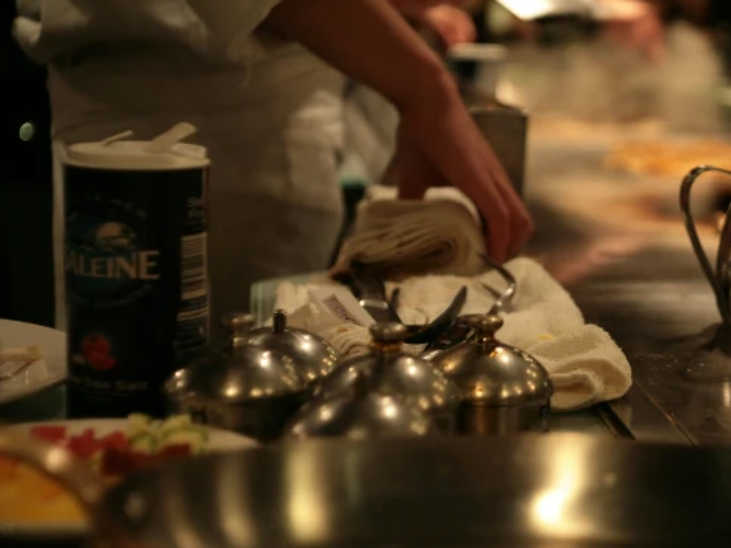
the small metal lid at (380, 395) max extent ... 0.10m
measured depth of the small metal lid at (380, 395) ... 1.30m
